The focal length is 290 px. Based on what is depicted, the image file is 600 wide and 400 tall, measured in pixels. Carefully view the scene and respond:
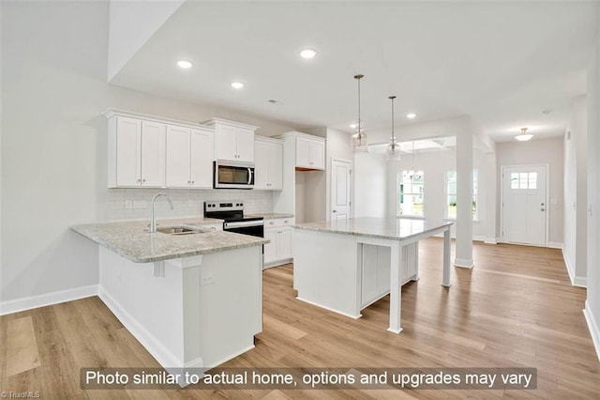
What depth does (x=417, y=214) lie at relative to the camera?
921 centimetres

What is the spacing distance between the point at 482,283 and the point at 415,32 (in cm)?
355

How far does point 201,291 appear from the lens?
2.03 m

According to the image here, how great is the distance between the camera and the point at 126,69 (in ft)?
10.6

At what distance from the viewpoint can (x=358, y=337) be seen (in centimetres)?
258

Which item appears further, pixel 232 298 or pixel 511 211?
pixel 511 211

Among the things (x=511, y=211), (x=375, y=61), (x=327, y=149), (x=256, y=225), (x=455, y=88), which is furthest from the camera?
(x=511, y=211)

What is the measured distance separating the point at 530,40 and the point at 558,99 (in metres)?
2.24

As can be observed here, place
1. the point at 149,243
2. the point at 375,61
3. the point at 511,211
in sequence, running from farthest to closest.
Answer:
1. the point at 511,211
2. the point at 375,61
3. the point at 149,243

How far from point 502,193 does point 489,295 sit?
513 cm

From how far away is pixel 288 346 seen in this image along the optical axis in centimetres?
241

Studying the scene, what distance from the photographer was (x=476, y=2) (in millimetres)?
2068

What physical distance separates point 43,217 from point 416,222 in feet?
14.8

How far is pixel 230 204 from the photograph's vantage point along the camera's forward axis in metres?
4.82

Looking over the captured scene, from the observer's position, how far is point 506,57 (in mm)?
2895

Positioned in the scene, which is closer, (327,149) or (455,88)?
(455,88)

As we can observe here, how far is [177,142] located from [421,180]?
7.58 m

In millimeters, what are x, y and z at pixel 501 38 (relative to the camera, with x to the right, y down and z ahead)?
(1761, -1408, 2539)

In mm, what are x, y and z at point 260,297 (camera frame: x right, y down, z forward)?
(-335, 816, 2439)

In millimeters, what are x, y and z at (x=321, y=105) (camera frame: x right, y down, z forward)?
(326, -1457, 4484)

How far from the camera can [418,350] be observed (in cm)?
236

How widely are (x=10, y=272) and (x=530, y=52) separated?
18.8 ft

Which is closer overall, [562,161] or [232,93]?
[232,93]
